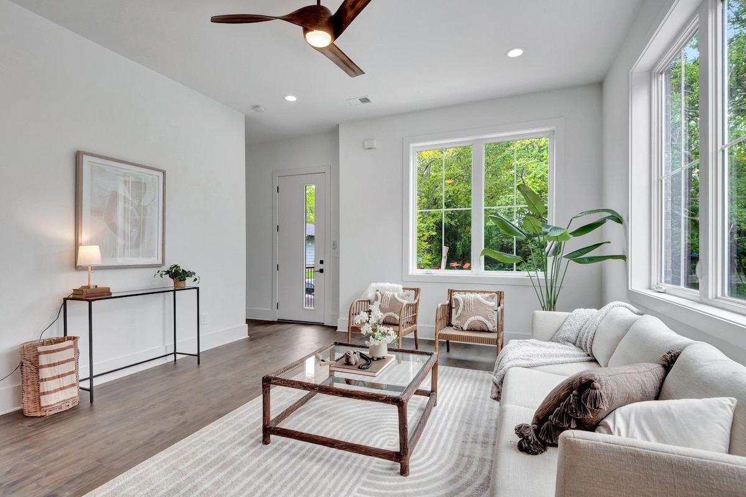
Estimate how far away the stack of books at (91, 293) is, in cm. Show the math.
Opposite edges: (71, 294), (111, 294)
Actual size ≈ 31.0 cm
Size in pixels = 111 − 71 = 40 px
Focal length ≈ 370 px
Depth = focal length × actual size / size in pixels = 370 × 31.0 / 40 = 286.8 cm
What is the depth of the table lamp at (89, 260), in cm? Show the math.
Opposite edges: (89, 245), (89, 288)
Actual size ≈ 33.3 cm
Size in pixels = 288 − 245 = 43 px
Depth = focal length × actual size / size in pixels = 370 × 33.3 / 43 = 286.5 cm
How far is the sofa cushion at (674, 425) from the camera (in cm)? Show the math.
Opposite edges: (602, 420), (730, 439)
Actual size ≈ 36.5 cm
Size in pixels = √((730 − 602)² + (439 − 420)²) = 129 px
Depth = focal length × actual size / size in pixels = 370 × 36.5 / 129 = 104.7 cm
